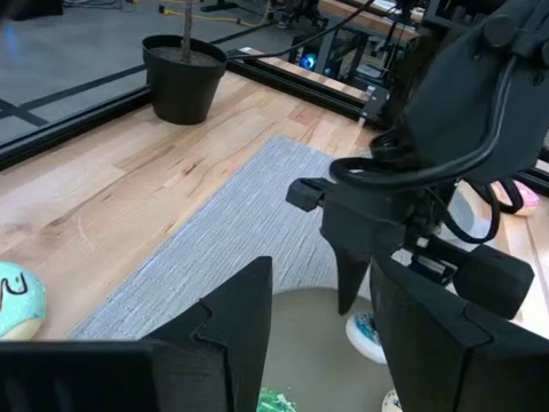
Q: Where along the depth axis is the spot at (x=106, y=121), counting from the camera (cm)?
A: 52.6 cm.
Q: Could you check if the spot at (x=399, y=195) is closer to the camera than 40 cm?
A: Yes.
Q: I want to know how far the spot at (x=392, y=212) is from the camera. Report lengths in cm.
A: 21.0 cm.
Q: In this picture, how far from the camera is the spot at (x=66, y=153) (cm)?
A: 45.3 cm.
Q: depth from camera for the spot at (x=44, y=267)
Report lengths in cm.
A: 32.6 cm.
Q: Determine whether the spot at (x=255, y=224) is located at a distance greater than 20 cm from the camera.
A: Yes.
